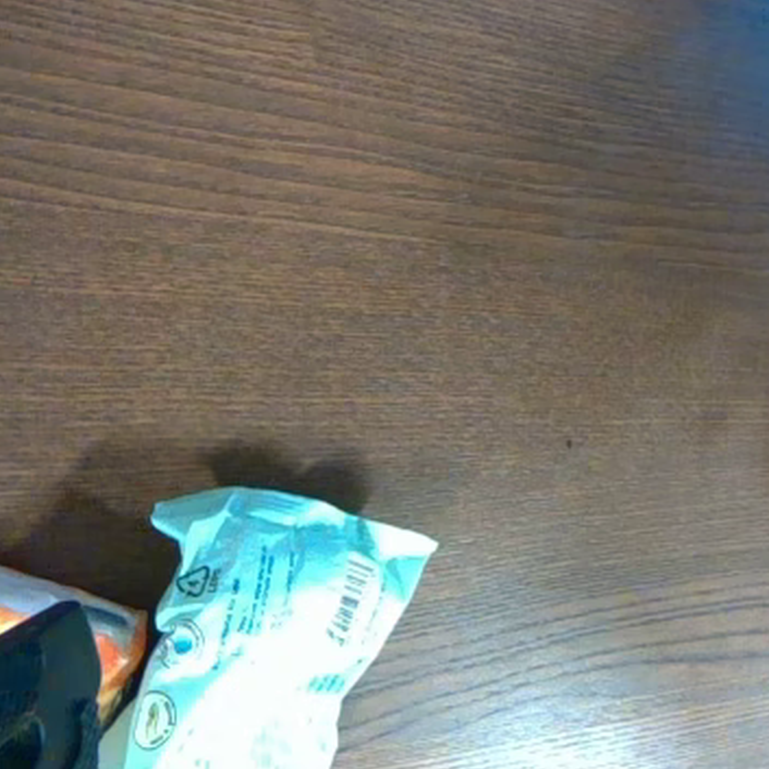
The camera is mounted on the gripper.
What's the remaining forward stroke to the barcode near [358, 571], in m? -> 0.084
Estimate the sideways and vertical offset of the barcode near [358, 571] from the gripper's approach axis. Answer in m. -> left by 0.025; down by 0.061
